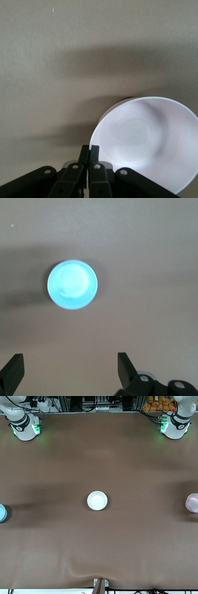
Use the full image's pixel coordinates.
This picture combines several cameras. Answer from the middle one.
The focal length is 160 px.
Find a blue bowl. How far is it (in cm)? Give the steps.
Position in the image: (72, 284)
Edges: (54, 266), (90, 302)
Span in pixels = √((90 − 54)² + (302 − 266)²) = 51 px
True span ≈ 12.6 cm
Distance from the camera = focal length × true span ÷ span in pixels = 160 × 12.6 ÷ 51 = 39.5 cm
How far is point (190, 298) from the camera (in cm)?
47.5
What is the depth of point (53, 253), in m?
0.392
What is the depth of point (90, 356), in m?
0.498
